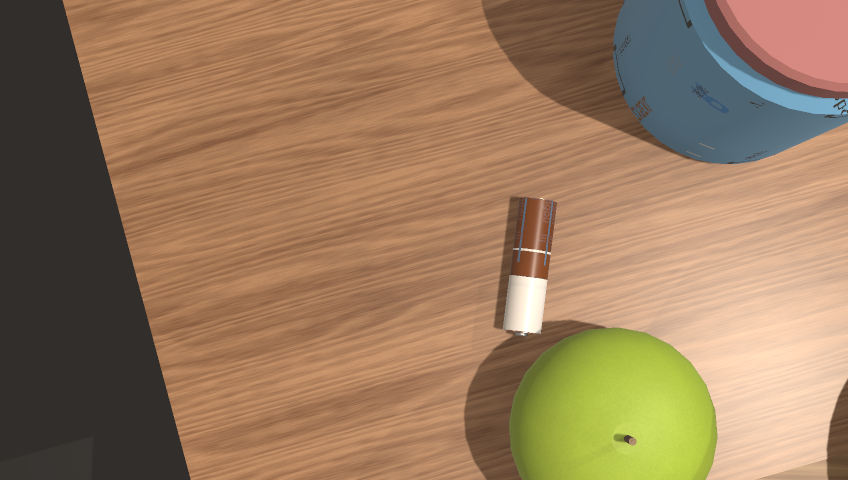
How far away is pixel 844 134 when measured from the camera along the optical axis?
52.1 centimetres

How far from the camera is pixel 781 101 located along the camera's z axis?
387 mm

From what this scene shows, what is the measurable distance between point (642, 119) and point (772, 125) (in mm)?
94

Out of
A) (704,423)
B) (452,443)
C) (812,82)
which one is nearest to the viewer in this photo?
(812,82)

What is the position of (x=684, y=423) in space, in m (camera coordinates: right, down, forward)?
(0.086, 0.061, 0.452)

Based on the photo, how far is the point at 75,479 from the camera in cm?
123.1

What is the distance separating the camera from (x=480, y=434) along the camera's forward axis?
512mm

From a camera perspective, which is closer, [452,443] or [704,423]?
[704,423]

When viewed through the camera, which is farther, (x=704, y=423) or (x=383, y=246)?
(x=383, y=246)

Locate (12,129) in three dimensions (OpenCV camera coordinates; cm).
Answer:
(-37.8, -10.1, 124.8)

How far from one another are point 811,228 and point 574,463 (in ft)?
0.469

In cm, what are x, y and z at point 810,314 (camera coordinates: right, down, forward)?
(14.7, 2.8, 51.6)

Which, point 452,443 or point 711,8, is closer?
point 711,8

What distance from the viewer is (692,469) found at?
1.491 feet

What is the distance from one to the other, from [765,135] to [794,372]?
119 millimetres

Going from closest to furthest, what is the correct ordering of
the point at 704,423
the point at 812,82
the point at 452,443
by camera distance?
the point at 812,82, the point at 704,423, the point at 452,443

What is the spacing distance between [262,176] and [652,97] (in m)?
0.149

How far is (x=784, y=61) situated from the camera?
0.369m

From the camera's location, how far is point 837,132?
52.1cm

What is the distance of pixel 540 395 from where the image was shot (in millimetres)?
461

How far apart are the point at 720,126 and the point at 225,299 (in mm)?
195

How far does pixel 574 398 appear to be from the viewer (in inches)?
17.80
